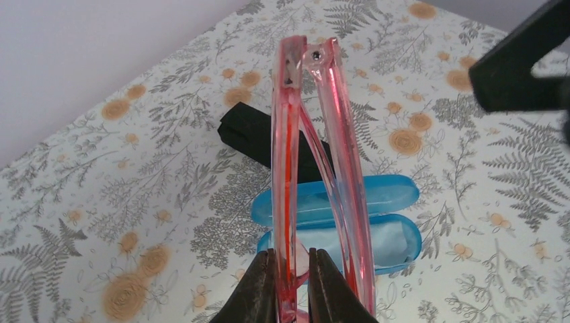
> How far away from the viewer does pixel column 197, row 204 sit? Roughly is fine.
34 centimeters
> Say whether pixel column 467, row 203 is located less than 20 centimeters from the camera that shot this.
no
> Give the depth of pixel column 492, row 134 relative to the camera. Roughly is fine.
37 centimeters
